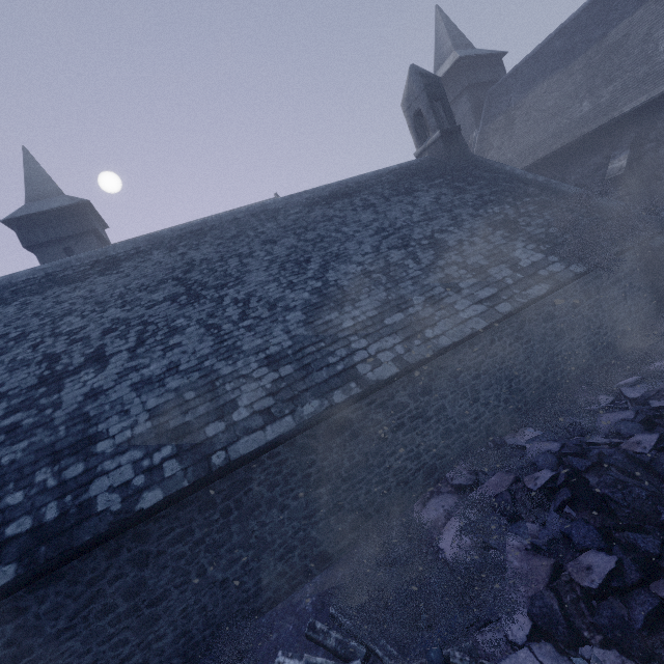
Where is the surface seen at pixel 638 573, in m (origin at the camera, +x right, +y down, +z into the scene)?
(3.46, 2.72, 3.74)

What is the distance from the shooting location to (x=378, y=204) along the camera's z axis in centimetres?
1235

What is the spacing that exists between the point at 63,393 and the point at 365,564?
6.96 m

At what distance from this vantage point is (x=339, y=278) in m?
9.34

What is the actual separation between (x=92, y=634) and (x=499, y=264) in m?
11.7

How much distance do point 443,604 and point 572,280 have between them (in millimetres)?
8481

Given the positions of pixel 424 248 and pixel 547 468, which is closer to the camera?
pixel 547 468

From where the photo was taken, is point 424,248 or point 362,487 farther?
point 424,248

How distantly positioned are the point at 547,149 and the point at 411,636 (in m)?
20.0

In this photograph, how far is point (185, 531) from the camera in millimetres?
5668

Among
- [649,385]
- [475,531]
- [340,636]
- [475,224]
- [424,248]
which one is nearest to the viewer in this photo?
[340,636]

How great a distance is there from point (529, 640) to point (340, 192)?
13.4m

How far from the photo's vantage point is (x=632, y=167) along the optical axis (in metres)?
13.6

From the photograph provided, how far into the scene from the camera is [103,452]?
6.00 metres

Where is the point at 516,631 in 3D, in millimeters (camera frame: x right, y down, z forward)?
(2340, 3803, 4219)

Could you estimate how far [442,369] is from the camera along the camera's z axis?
302 inches

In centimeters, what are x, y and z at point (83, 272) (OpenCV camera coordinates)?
(-775, -186, 1035)

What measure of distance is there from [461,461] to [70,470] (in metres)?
7.77

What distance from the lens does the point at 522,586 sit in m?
4.59

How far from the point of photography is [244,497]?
6027mm

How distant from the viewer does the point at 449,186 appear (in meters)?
13.2

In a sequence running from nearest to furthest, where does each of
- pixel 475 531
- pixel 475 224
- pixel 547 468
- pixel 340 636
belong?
pixel 340 636 < pixel 475 531 < pixel 547 468 < pixel 475 224

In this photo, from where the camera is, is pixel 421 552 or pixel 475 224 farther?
pixel 475 224
